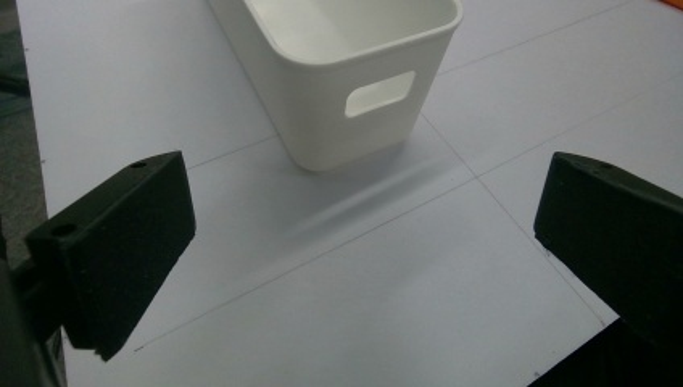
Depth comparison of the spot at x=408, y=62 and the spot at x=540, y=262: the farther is the spot at x=540, y=262.
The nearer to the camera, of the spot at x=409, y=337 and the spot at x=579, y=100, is the spot at x=409, y=337.
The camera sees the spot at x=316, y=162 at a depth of 213 mm.
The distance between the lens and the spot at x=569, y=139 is 253 mm.
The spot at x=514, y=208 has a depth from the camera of 222 mm.
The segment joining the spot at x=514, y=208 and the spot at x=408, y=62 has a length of 120 mm.
